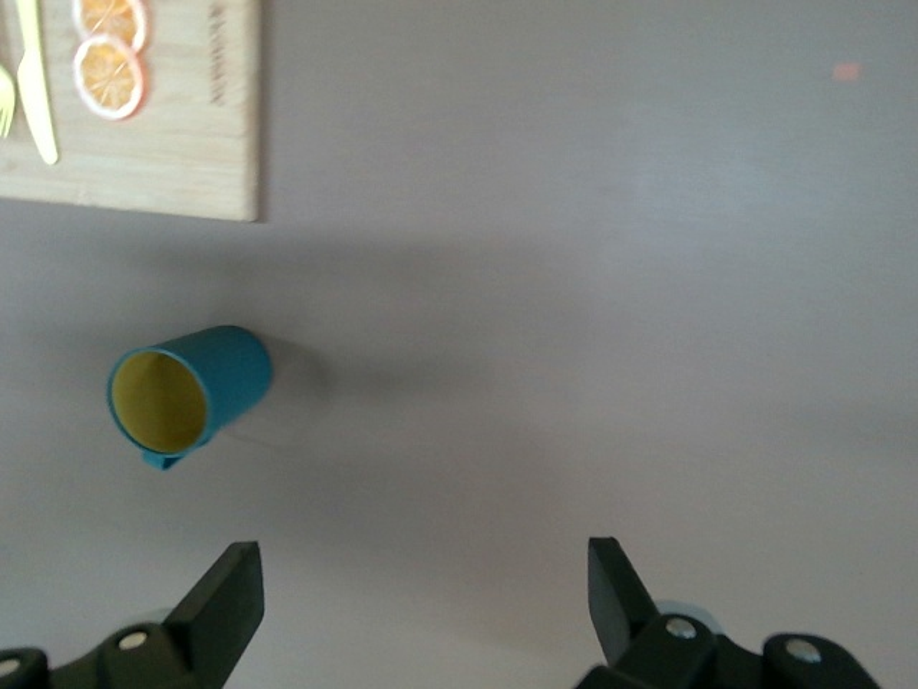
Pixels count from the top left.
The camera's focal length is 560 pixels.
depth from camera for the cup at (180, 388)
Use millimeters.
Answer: ~447 millimeters
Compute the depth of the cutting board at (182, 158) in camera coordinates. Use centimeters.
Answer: ~42.9 centimeters
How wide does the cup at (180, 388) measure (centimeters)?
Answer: ~7.1 centimeters
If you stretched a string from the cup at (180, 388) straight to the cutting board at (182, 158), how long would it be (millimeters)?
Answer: ~181 millimeters
